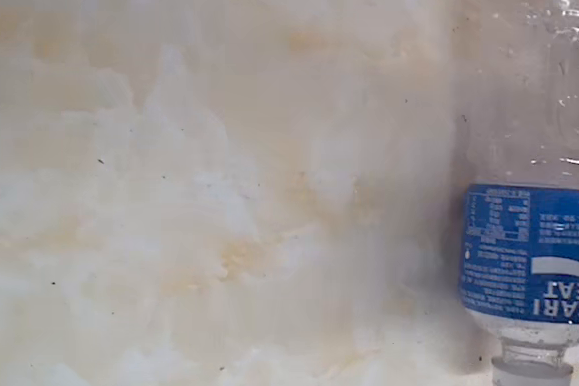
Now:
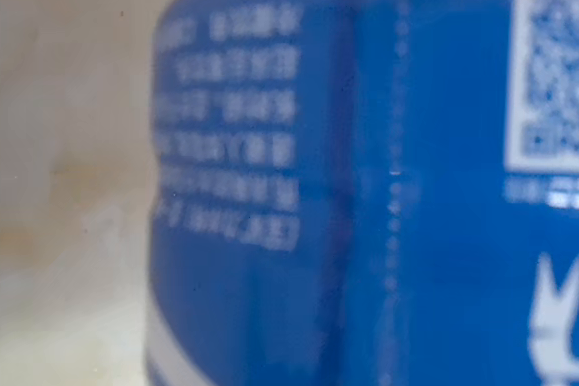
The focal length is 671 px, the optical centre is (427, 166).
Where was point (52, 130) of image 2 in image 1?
[360, 160]
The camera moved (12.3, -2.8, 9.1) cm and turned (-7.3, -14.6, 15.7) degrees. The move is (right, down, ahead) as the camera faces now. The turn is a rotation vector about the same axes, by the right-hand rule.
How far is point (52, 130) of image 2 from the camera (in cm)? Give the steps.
In image 1: (360, 160)
Lens distortion: small
Without the rotation = (360, 160) rotated by (7.3, 14.6, -15.7) degrees = (519, 69)
Disparity in x = 519 - 52 = 467 px
Pixels from centre = 519 - 427 = 92 px
Depth = (focal length · move right - pixels from centre · move ahead) / disparity = (671 · 12.3 - 92 · 9.1) / 467 = (8253.3 - 837.2) / 467 = 7416.1 / 467 = 15.9 cm
